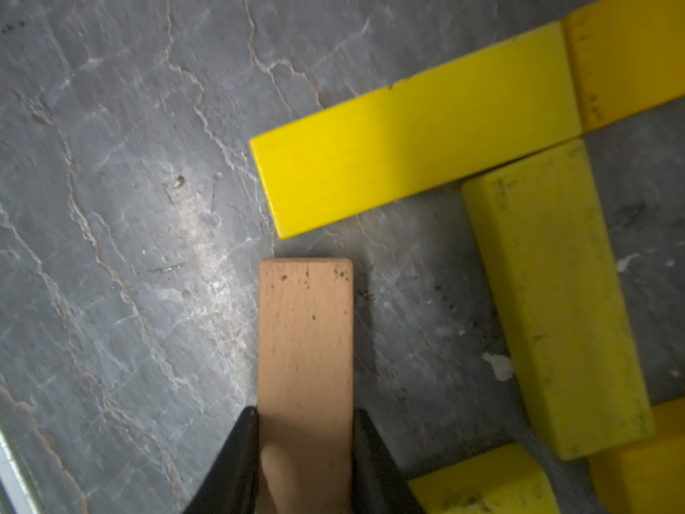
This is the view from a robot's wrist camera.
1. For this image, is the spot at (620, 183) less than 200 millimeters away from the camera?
Yes
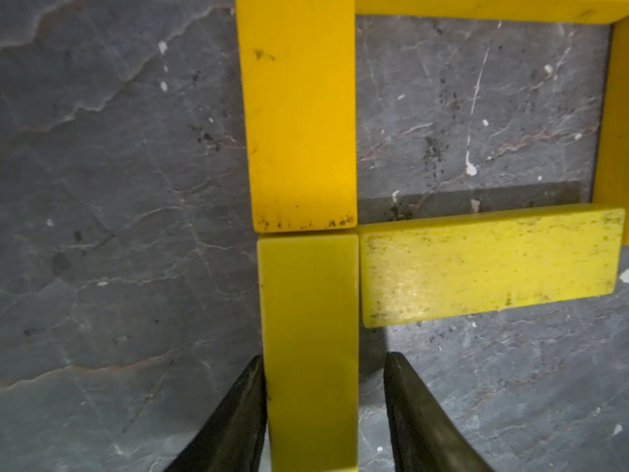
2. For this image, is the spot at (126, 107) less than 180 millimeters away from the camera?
Yes
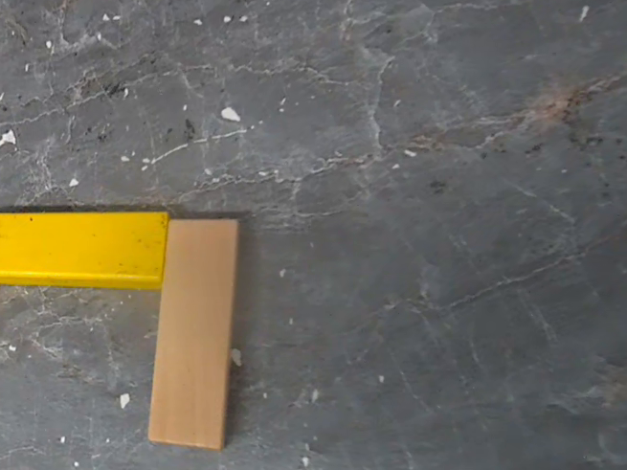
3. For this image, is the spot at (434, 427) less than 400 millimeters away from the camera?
Yes
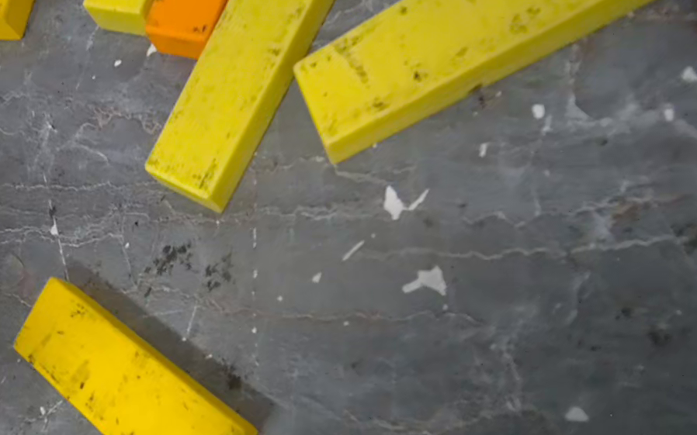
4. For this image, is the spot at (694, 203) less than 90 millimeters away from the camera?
No
